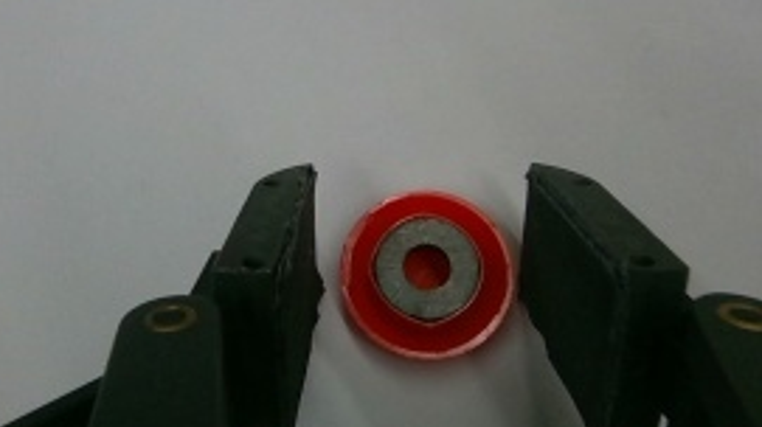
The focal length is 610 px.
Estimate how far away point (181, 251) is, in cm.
11.2
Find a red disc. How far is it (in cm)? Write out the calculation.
Position in the image: (425, 338)
Endpoints: (341, 275), (513, 275)
Span in pixels = 513 − 341 = 172 px
True span ≈ 2.9 cm
Depth = focal length × true span ÷ span in pixels = 610 × 2.9 ÷ 172 = 10.3 cm
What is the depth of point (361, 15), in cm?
13.4
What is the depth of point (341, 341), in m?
0.105
